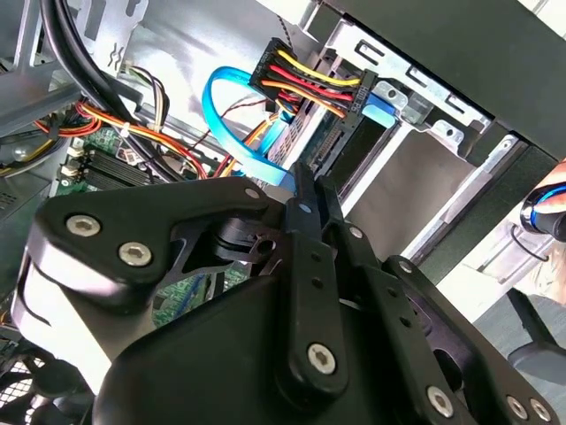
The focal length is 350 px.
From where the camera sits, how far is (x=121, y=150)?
0.307 metres

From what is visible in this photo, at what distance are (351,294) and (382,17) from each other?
101 millimetres

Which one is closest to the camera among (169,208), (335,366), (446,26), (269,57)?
(335,366)

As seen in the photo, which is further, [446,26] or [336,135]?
[336,135]

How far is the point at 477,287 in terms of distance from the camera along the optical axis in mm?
432

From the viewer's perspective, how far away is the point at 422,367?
0.071 metres

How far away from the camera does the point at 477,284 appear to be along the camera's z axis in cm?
43.0

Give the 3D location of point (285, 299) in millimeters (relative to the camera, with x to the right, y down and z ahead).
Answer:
(1, 20, 79)

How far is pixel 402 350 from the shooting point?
0.242ft

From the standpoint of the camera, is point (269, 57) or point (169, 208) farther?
point (269, 57)

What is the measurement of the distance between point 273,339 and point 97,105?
7.83 inches

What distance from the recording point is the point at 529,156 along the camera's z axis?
6.22 inches

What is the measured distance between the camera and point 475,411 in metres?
0.082

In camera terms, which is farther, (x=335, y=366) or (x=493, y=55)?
(x=493, y=55)

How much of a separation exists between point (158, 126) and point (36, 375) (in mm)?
257

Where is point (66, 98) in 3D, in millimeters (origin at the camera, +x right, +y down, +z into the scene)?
(-157, -81, 252)

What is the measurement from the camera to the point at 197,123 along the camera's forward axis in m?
0.320

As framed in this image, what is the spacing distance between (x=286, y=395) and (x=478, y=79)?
14.0 cm

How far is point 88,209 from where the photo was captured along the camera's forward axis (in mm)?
76

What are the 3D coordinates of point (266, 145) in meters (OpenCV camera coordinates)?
(-0.011, -0.047, 0.253)

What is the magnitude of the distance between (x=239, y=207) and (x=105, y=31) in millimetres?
199

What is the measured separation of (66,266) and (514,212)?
42.1 centimetres

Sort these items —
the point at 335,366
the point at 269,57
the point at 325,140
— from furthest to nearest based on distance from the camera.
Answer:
1. the point at 325,140
2. the point at 269,57
3. the point at 335,366
